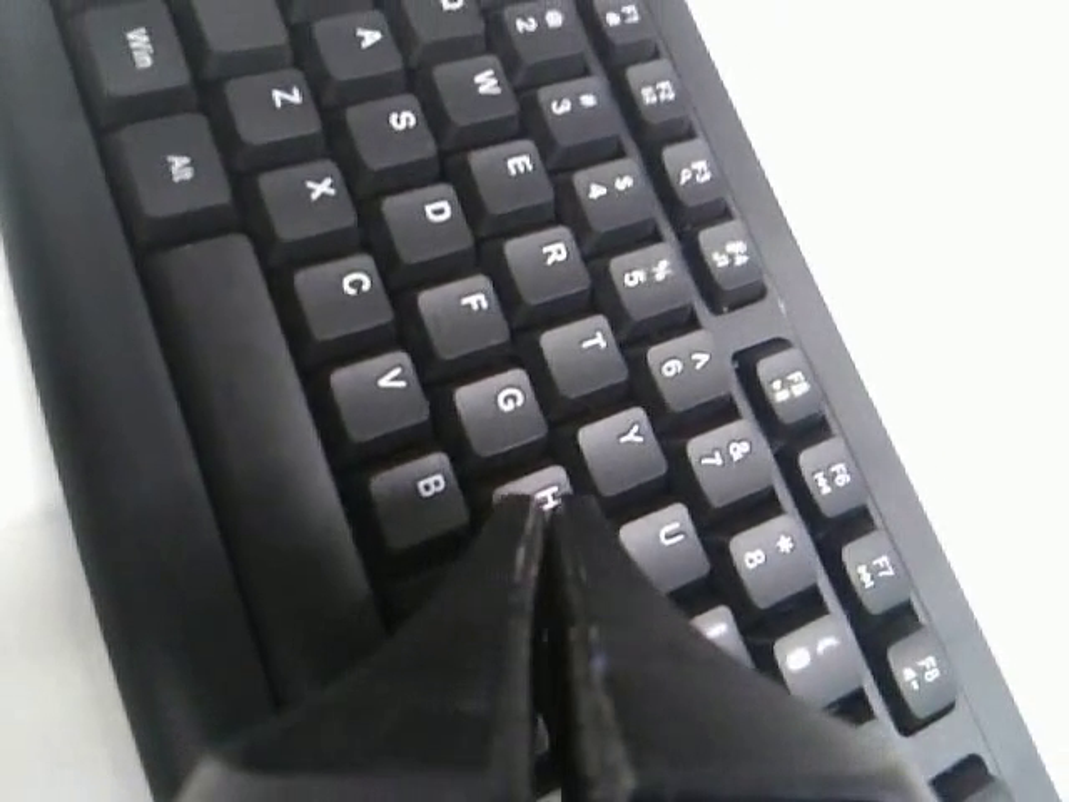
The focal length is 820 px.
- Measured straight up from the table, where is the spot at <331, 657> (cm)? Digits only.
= 1.9
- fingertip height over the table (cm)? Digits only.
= 4.1
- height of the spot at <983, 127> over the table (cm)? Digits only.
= 0.0
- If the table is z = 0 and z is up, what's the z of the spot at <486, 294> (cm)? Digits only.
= 2.1
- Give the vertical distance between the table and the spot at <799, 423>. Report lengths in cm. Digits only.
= 2.3
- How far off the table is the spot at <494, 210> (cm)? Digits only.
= 2.1
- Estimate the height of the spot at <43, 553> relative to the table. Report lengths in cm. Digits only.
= 0.0
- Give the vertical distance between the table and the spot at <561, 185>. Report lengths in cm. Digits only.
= 1.9
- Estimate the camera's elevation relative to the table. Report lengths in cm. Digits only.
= 16.0
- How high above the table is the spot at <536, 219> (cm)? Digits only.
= 1.9
